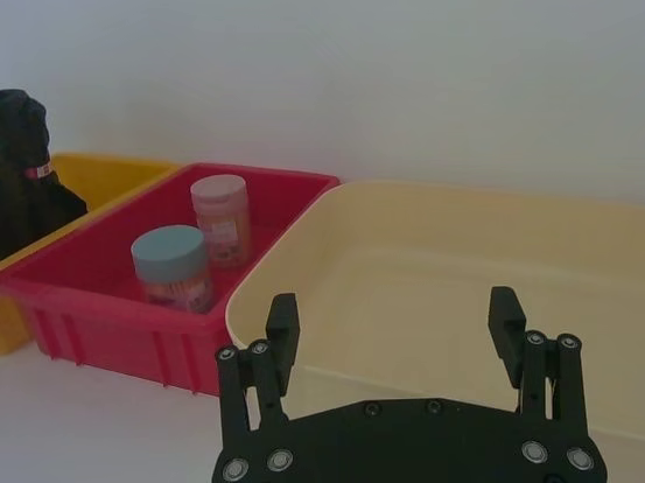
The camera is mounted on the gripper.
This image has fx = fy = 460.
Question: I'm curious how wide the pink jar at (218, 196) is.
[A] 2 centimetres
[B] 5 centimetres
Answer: B

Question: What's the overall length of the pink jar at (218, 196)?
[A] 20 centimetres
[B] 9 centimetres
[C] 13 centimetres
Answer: B

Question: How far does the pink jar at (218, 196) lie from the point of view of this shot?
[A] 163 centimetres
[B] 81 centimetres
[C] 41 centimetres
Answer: C

